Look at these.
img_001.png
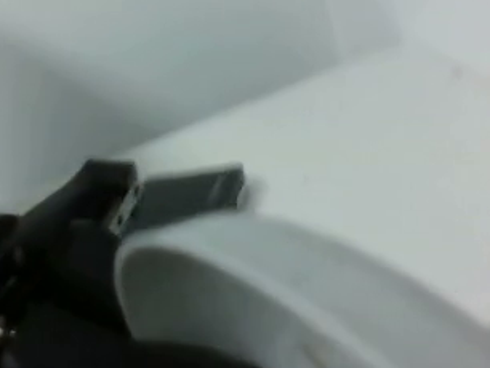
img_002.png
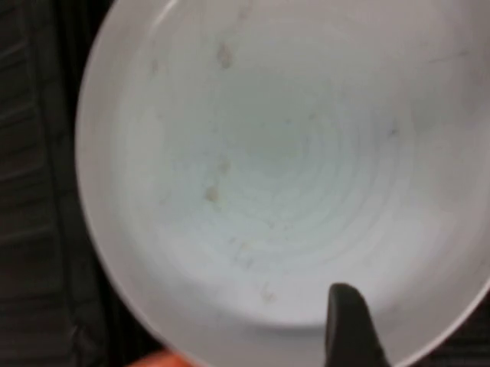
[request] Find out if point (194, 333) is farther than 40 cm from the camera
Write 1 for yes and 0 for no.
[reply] 0
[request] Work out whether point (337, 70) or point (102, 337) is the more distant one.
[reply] Point (102, 337)
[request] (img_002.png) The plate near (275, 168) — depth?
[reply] Approximately 22.0 cm
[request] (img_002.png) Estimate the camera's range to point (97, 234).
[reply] Approximately 23.2 cm
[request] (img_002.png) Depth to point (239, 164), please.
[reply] Approximately 22.7 cm
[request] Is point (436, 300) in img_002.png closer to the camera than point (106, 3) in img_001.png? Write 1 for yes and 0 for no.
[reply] 1
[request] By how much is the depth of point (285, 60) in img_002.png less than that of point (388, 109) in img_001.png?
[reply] 94.4 cm
